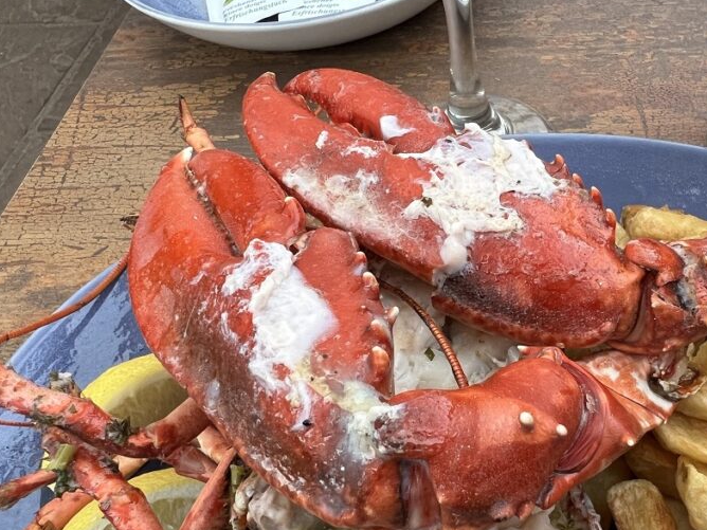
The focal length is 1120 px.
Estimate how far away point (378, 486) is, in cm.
27.4
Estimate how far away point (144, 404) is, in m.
0.36
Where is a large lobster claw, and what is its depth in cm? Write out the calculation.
Pixel: (448, 206)
Edges: (247, 92), (634, 316)
Size in the image = √((634 - 247)² + (316 - 92)²) = 447 px
Real size ≈ 13.3 cm
Depth = focal length × real size / size in the image = 1120 × 13.3 / 447 = 33.3 cm
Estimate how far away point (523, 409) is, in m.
0.28
